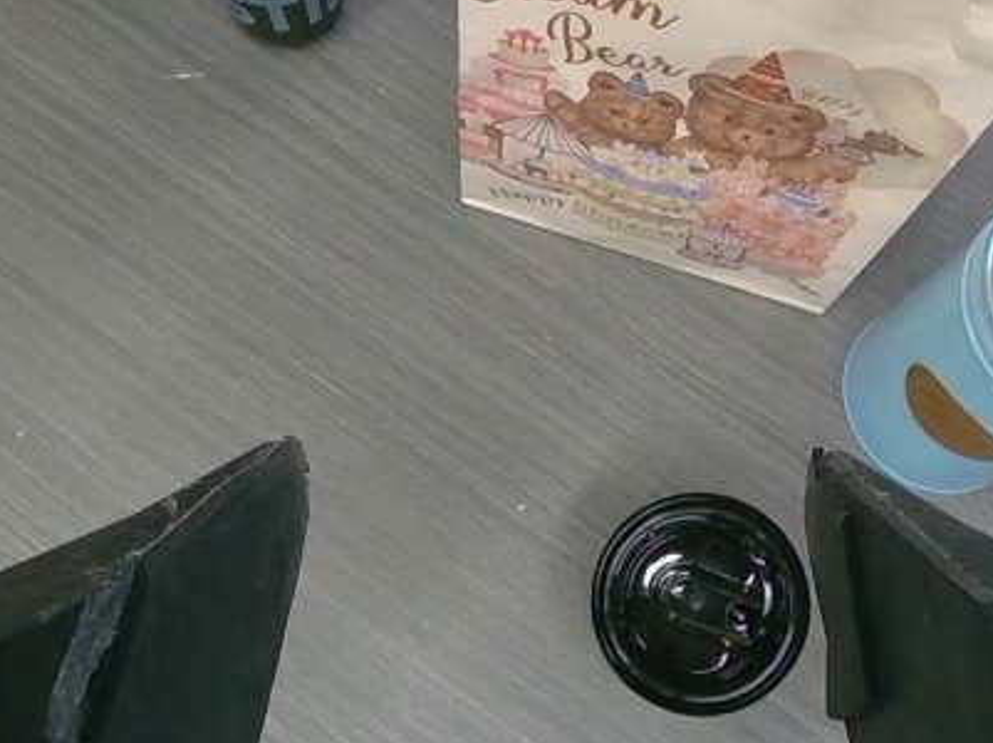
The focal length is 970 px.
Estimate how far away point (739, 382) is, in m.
0.523
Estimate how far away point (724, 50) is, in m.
0.364
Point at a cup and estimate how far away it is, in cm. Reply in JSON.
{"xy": [949, 412], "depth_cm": 42.8}
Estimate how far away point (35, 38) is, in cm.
54.3
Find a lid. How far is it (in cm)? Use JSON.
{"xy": [702, 590], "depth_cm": 41.0}
